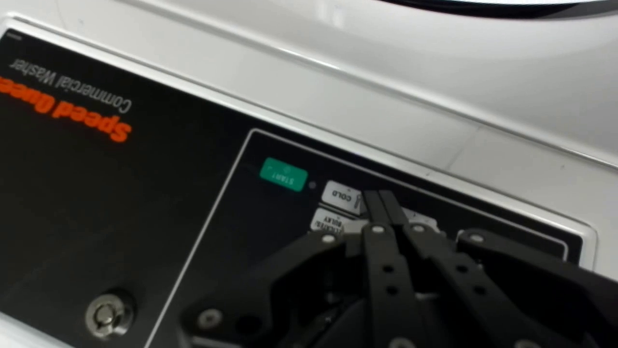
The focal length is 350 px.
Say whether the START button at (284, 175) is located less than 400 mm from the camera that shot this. Yes.
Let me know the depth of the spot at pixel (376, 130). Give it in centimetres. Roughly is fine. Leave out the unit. 20
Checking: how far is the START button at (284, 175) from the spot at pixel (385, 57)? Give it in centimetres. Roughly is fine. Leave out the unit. 10
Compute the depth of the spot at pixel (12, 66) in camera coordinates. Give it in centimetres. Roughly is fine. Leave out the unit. 20
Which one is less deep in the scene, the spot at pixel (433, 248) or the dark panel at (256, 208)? spot at pixel (433, 248)
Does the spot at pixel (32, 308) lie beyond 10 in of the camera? No.
